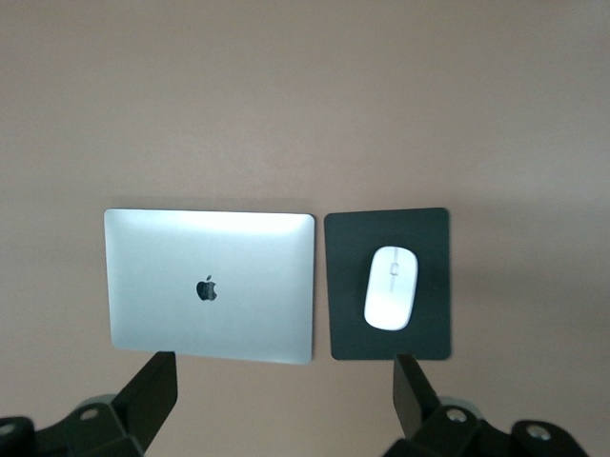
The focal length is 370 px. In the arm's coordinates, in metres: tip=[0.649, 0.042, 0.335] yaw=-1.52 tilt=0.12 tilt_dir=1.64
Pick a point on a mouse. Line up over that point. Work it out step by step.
Mouse: pixel (391, 301)
Going straight down, the gripper lands at: (332, 255)
Gap right in the image ~ 0.077 m
Gap up in the image ~ -0.058 m
Image right, in the arm's axes = (cos(yaw), sin(yaw)) = (cos(-1.52), sin(-1.52)) = (0.051, -0.999)
Image up, in the arm's axes = (-sin(yaw), cos(yaw)) = (0.999, 0.051)
Move = gap right * image right + gap up * image up = 0.077 * (0.051, -0.999) + (-0.058) * (0.999, 0.051) = (-0.054, -0.080) m
Goal = tip + move = (0.649, 0.042) + (-0.054, -0.080) = (0.595, -0.038) m
Distance to move = sqrt((-0.054)**2 + (-0.080)**2) = 0.097 m
Already lined up (within 0.02 m)? 0.097 >= 0.02, so no
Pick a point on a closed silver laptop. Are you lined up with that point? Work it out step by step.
Closed silver laptop: pixel (211, 287)
Going straight down, the gripper lands at: (332, 255)
Gap right in the image ~ -0.172 m
Gap up in the image ~ -0.045 m
Image right, in the arm's axes = (cos(yaw), sin(yaw)) = (cos(-1.52), sin(-1.52)) = (0.051, -0.999)
Image up, in the arm's axes = (-sin(yaw), cos(yaw)) = (0.999, 0.051)
Move = gap right * image right + gap up * image up = -0.172 * (0.051, -0.999) + (-0.045) * (0.999, 0.051) = (-0.054, 0.170) m
Goal = tip + move = (0.649, 0.042) + (-0.054, 0.170) = (0.595, 0.212) m
Distance to move = sqrt((-0.054)**2 + 0.170**2) = 0.178 m
Lined up (within 0.02 m)? 0.178 >= 0.02, so no
